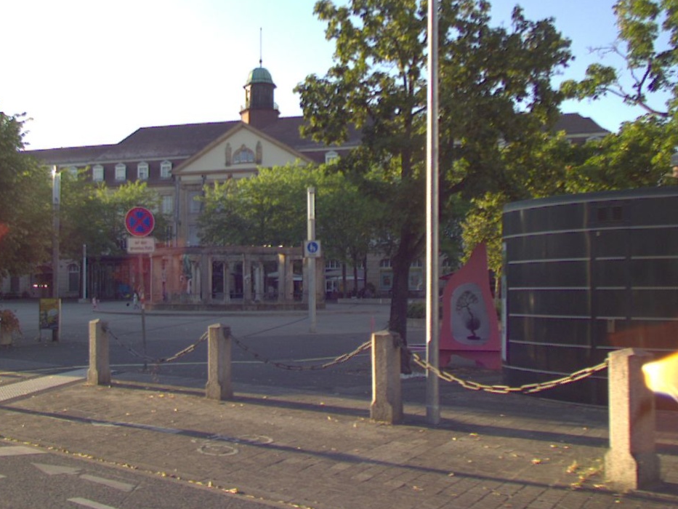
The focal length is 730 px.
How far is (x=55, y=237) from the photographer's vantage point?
2020cm

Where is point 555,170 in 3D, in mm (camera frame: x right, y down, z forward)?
(4128, -1576, 15070)

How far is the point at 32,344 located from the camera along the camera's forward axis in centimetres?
2104

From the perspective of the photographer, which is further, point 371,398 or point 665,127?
point 665,127

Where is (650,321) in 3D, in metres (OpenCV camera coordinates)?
(3.73, 0.80, 9.56)

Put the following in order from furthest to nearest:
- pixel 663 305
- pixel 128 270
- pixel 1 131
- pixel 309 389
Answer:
pixel 128 270, pixel 1 131, pixel 309 389, pixel 663 305

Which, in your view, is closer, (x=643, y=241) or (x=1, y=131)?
(x=643, y=241)

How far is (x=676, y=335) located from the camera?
945 centimetres

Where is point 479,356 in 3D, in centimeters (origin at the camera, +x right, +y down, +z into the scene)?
(261, 190, 1440)

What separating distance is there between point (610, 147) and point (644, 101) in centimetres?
285

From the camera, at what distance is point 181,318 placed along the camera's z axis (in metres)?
36.0

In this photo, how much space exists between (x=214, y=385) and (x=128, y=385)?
146 cm

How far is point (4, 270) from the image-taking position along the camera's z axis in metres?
18.3

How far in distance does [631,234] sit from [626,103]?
14.2 meters

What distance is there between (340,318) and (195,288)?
43.8ft

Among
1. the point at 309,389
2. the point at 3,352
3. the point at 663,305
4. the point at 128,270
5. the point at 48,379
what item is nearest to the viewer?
the point at 663,305

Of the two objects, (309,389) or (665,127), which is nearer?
(309,389)

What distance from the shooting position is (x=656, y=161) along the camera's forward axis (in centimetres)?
2007

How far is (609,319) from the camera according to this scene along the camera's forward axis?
32.0 ft

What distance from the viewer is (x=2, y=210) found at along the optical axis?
18132 mm

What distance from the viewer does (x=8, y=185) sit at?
1859cm

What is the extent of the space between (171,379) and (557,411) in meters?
6.45

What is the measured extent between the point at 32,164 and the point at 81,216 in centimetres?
4955
